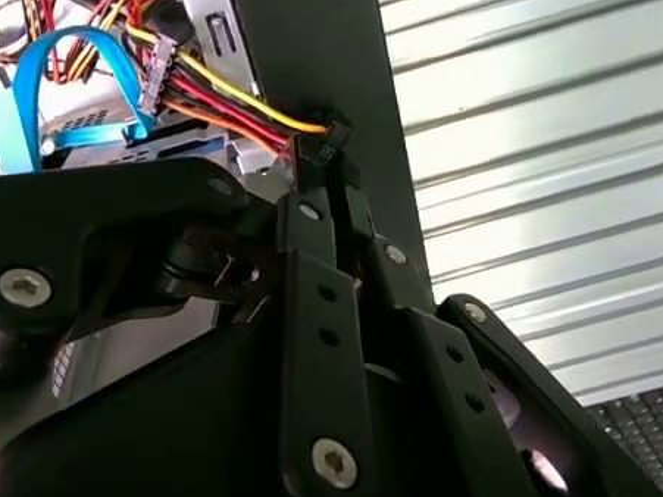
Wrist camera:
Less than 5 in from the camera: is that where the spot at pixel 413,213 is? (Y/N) N
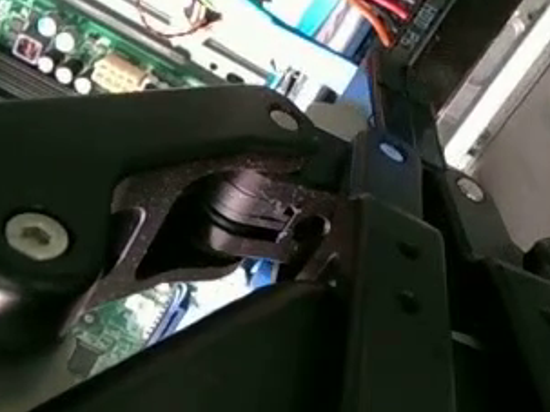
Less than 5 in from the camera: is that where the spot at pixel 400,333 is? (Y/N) Y
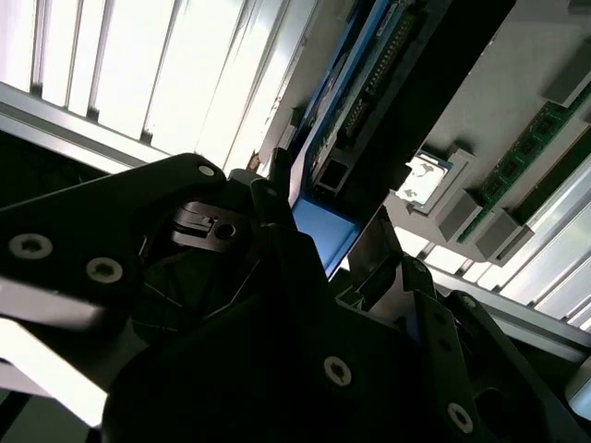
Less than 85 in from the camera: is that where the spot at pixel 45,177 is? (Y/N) Y
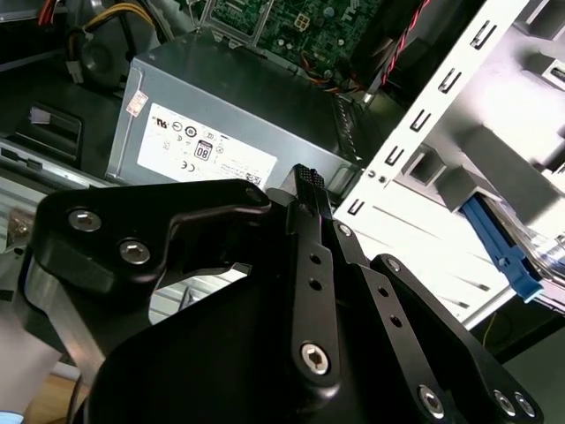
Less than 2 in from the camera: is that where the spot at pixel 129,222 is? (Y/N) N
